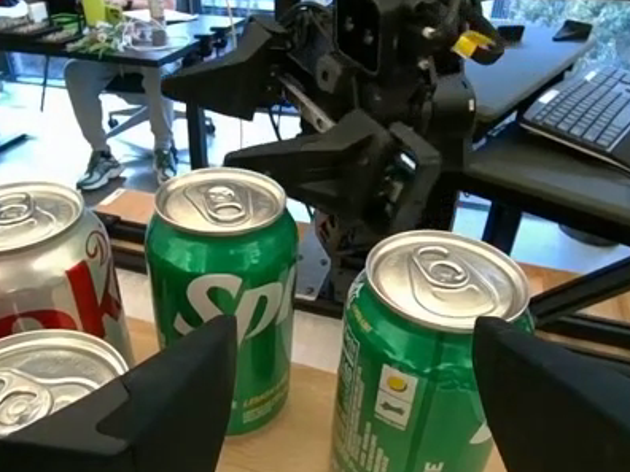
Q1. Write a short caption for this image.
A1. Robot gripper reaching toward soda cans

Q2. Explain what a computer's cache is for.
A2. A cache keeps frequently used data close at hand so it can be accessed faster.

Q3. Say the depth of the green cans @ column 422, row 375. [meters] Answer in JSON.
A3. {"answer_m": 0.163}

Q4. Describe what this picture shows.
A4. Several soda cans, two of them green, stand on a wooden surface between dark gripper fingers, with a black robot arm, desks and a seated person's legs behind them.

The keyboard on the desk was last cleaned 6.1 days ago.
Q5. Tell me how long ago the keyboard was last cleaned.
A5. 6.1 days ago

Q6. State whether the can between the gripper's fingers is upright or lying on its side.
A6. Upright

